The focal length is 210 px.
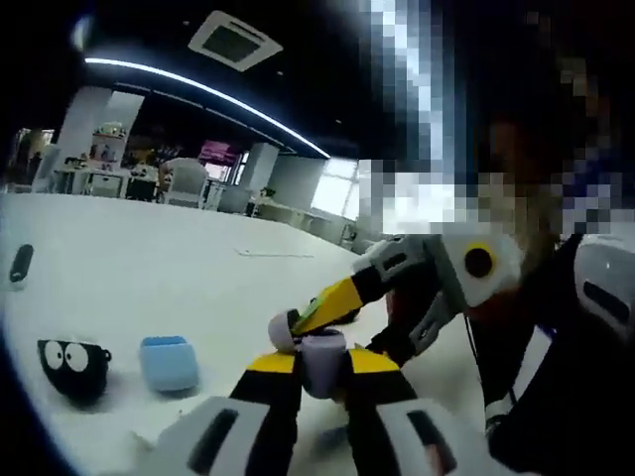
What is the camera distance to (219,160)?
2640mm

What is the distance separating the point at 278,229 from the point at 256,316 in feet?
2.737

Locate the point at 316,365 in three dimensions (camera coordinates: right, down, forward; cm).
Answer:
(-0.3, 6.1, 10.1)

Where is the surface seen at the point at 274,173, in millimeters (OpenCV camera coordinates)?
(-1479, -2456, 6099)

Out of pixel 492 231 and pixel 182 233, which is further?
pixel 182 233

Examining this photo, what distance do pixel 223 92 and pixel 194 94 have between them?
0.930m

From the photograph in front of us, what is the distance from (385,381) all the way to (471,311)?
11.6 centimetres

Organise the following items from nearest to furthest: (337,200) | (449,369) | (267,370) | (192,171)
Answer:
(267,370) → (449,369) → (192,171) → (337,200)

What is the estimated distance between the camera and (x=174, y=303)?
0.698ft

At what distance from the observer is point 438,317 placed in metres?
0.148

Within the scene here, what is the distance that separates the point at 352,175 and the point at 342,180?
30.5cm

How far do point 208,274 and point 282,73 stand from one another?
300.7 centimetres

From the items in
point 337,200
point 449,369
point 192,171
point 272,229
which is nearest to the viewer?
point 449,369

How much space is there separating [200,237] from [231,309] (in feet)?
1.127

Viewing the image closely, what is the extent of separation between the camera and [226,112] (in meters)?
3.677

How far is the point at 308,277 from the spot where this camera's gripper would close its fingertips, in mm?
381

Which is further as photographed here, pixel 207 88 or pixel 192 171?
pixel 207 88

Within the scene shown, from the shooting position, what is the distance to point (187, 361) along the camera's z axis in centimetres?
12.4

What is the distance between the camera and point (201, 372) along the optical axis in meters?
0.142

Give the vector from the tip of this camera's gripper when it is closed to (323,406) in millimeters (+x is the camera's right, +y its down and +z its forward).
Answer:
(5, 92, 30)

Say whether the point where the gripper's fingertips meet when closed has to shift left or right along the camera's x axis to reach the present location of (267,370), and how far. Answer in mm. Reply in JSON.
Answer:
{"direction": "left", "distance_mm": 22}

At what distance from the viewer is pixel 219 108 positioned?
3479 mm

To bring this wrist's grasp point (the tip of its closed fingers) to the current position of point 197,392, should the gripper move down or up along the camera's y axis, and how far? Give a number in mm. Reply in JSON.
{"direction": "down", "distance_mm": 64}

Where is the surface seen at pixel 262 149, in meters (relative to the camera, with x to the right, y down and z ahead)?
(-1.771, -3.062, 5.546)

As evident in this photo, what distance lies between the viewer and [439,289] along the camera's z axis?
157mm

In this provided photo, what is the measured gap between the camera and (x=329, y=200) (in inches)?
209.13
